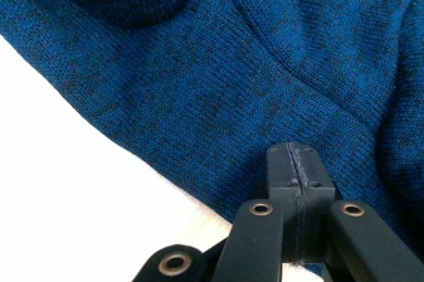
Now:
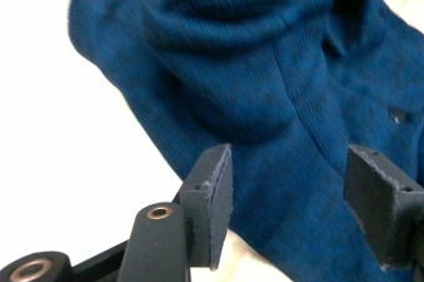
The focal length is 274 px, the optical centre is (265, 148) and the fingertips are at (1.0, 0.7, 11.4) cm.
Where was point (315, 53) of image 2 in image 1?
out of view
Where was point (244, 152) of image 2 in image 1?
[142, 40]
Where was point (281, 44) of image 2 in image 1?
out of view
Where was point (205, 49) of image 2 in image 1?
out of view
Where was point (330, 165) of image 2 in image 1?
[271, 55]
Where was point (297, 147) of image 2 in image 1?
[217, 25]
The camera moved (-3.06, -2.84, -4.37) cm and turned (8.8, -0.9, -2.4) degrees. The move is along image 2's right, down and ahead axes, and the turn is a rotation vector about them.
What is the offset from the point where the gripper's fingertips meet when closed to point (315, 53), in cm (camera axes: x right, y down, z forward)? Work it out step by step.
Same point in image 1: out of view, so can't triangulate
Depth by eye ≈ 16.4 cm
Right of the camera = (x − centre x) × depth / focal length = (315 − 265) × 16.4 / 274 = 3.0 cm
Down from the camera = (y − centre y) × depth / focal length = (53 − 148) × 16.4 / 274 = -5.7 cm
Offset = (right, down, depth) − fingertips = (3.0, -5.7, 16.4) − (1.0, 0.7, 11.4) = (2.0, -6.4, 5.0) cm
If I closed now, would that point be between the fingertips? no
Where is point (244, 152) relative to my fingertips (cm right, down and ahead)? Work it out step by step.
Same point in image 1: (142, 40)
Lens distortion: small
Without the rotation = (142, 40) rotated by (-8.8, 0.9, 2.4) degrees = (156, 82)
Parallax in x = 156 − 244 = -88 px
Pixels from centre = 156 − 265 = -109 px
Depth = (focal length × move right − pixels from centre × move ahead) / parallax = (274 × (-3.06) − (-109) × (-4.37)) / (-88) = (-838.44 − 476.33) / (-88) = -1314.77 / (-88) = 14.9 cm
Right of the camera = (x − centre x) × depth / focal length = (244 − 265) × 14.9 / 274 = -1.1 cm
Down from the camera = (y − centre y) × depth / focal length = (152 − 148) × 14.9 / 274 = 0.2 cm
Offset = (right, down, depth) − fingertips = (-1.1, 0.2, 14.9) − (1.0, 0.7, 11.4) = (-2.1, -0.5, 3.5) cm
If I closed now, would that point be between the fingertips? no
